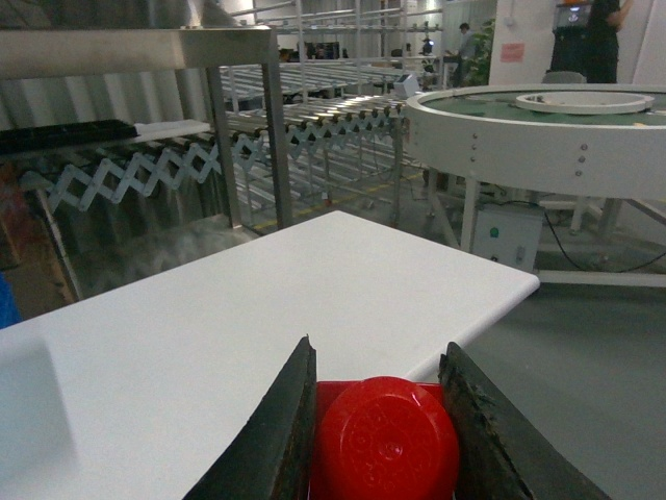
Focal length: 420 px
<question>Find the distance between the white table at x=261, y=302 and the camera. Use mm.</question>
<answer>It's about 651 millimetres away.</answer>
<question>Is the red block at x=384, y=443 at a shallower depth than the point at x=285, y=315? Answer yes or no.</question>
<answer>Yes</answer>
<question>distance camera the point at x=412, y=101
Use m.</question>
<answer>Roughly 2.139 metres.</answer>
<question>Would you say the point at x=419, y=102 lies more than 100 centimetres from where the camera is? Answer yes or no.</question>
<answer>Yes</answer>
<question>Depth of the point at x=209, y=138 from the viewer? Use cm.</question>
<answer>I'd say 183.4 centimetres.</answer>
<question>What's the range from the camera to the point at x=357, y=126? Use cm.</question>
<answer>Depth: 231.9 centimetres.</answer>
